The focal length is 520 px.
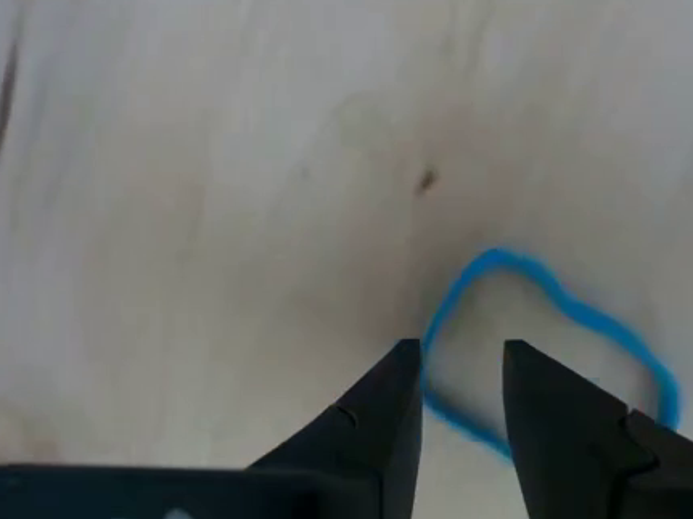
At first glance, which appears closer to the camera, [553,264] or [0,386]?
[553,264]

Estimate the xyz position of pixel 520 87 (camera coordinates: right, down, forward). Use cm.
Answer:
(3.3, -3.3, 9.8)

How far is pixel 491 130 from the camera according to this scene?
3.93 inches

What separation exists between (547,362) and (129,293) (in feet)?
0.284

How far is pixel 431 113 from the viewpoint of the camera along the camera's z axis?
101mm

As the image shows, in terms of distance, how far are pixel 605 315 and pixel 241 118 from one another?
84 mm

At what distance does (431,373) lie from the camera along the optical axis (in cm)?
11.1

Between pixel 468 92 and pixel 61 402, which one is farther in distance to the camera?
pixel 61 402

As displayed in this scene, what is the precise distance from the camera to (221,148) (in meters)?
0.107

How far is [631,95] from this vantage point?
3.76 inches

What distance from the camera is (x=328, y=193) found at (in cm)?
10.6

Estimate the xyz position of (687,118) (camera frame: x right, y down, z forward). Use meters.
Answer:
(0.066, -0.028, 0.095)

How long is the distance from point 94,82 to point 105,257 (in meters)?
0.035

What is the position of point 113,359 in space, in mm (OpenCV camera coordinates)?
(-51, 22, 119)

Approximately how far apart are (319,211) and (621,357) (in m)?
0.071

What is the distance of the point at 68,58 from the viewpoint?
10.7 cm

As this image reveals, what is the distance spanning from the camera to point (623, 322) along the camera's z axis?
0.104m

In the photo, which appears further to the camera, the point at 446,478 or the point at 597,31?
the point at 446,478

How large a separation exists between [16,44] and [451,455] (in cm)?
12.2

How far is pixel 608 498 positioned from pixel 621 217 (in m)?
0.062

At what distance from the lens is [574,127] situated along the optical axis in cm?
9.8
